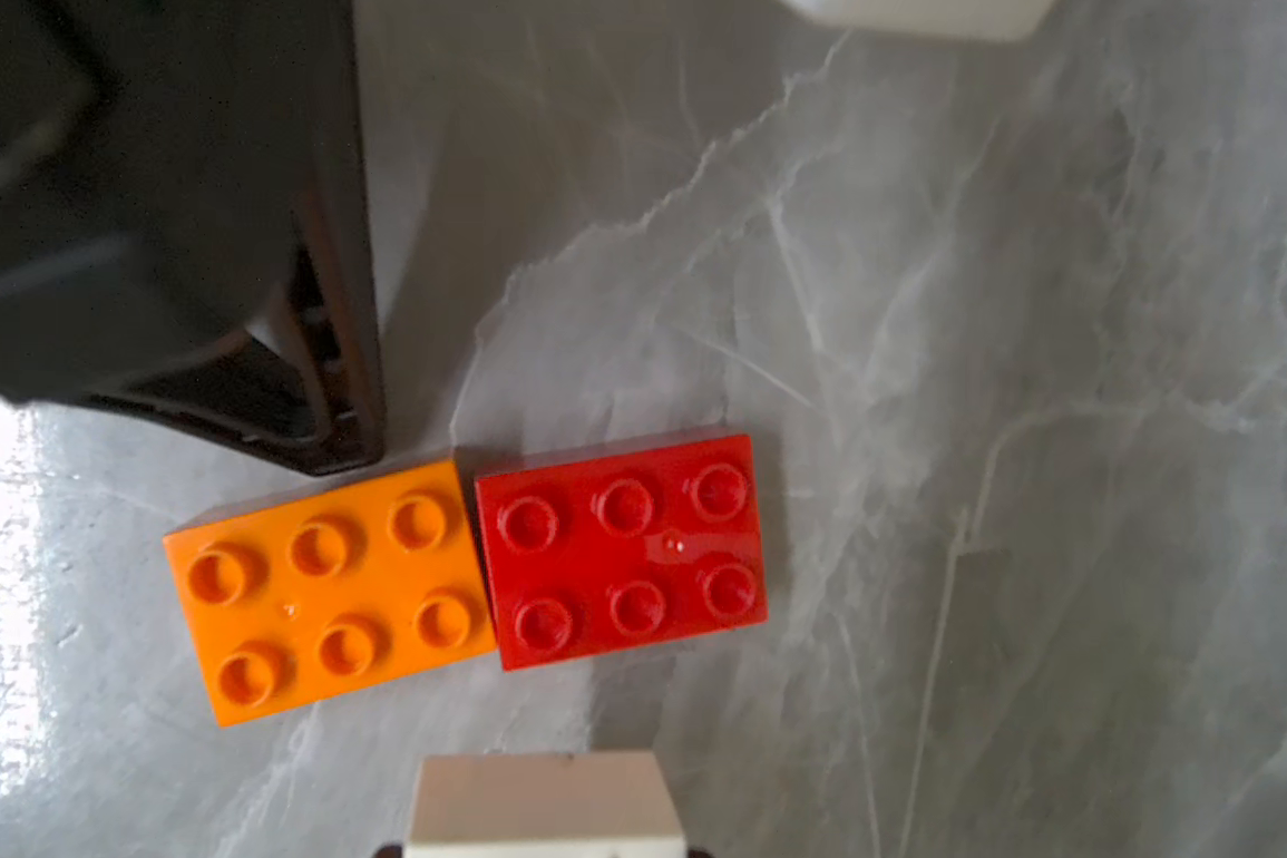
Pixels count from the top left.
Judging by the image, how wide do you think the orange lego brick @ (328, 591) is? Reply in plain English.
My estimate is 3.0 centimetres.
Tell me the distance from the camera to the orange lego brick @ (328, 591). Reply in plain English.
The depth is 12.3 centimetres.
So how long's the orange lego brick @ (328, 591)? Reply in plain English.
My estimate is 4.7 centimetres.
